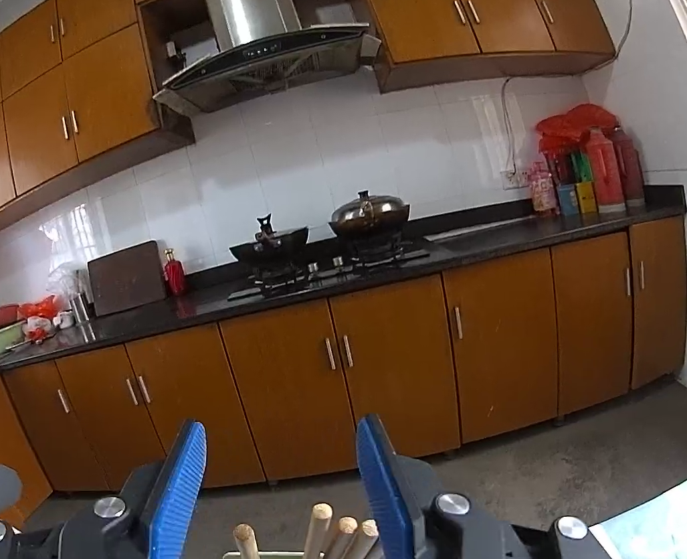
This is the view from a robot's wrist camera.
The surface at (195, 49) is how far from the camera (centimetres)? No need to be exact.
The depth is 171 centimetres.
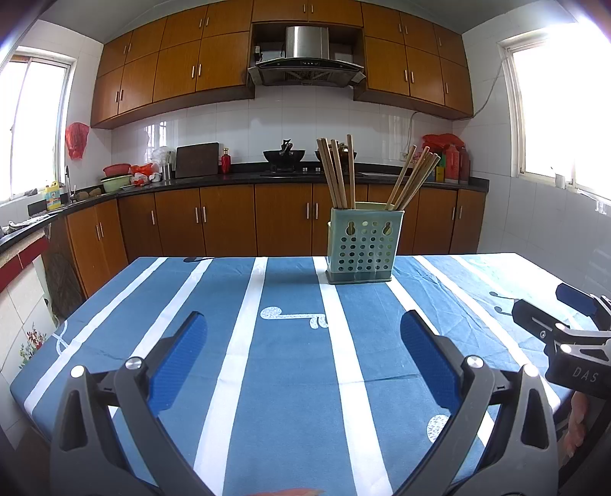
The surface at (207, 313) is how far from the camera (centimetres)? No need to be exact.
The depth is 33 centimetres.
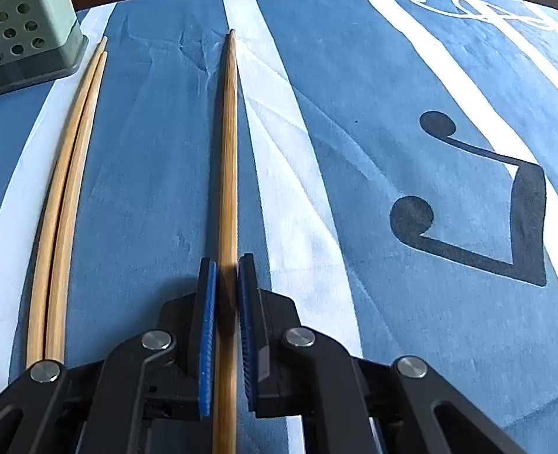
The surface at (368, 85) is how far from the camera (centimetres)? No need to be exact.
The depth is 20 centimetres.
